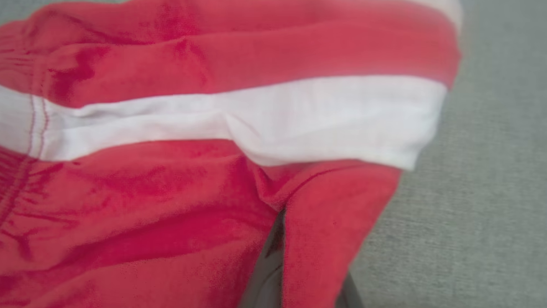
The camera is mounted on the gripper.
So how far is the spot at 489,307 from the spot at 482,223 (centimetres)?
Approx. 3.3 cm.
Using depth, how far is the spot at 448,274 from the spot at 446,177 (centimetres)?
Approx. 3.9 cm.
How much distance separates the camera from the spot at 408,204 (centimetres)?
Approx. 10.7 cm.
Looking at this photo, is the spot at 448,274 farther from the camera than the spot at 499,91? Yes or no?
No.
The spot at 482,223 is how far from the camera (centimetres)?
Approx. 10.1 cm.
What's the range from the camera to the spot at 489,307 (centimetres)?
Approx. 9.0 cm.
